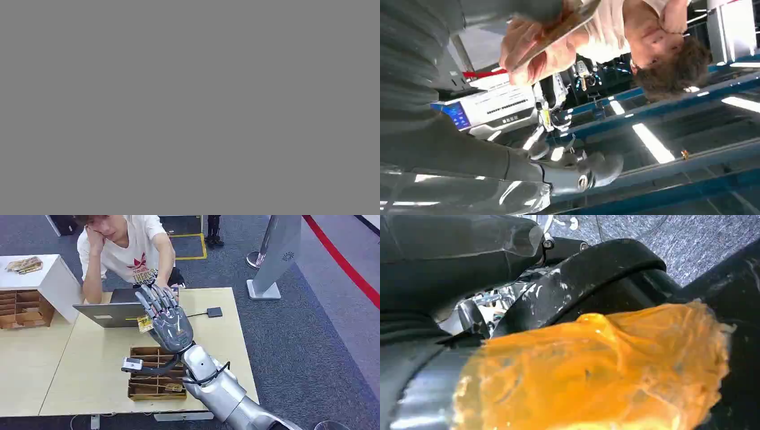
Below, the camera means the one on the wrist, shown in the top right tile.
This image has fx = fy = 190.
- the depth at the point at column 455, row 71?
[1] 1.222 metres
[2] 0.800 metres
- 1
